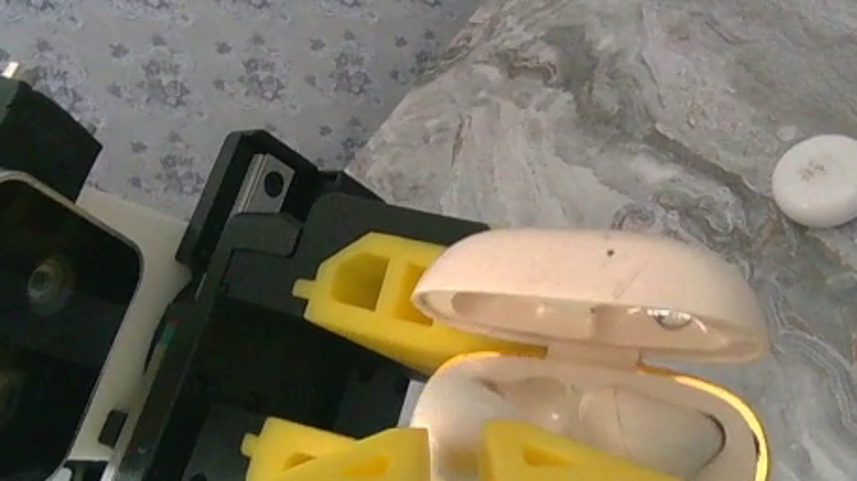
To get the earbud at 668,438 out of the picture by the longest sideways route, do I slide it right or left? left
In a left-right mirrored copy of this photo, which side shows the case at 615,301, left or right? left
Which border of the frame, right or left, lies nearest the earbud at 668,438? right
